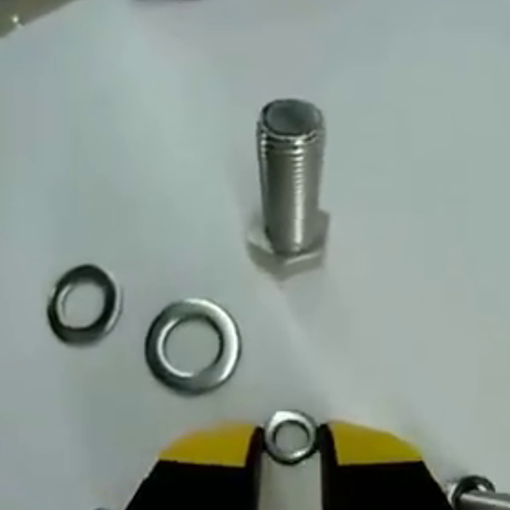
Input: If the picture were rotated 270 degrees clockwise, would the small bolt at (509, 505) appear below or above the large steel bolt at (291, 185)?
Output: Above
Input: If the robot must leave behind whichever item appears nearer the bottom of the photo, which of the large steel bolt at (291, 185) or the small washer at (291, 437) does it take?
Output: The large steel bolt
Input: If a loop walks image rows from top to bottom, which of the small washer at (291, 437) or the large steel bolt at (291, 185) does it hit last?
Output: The small washer
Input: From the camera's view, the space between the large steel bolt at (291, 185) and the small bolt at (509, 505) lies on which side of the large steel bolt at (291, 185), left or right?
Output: Right
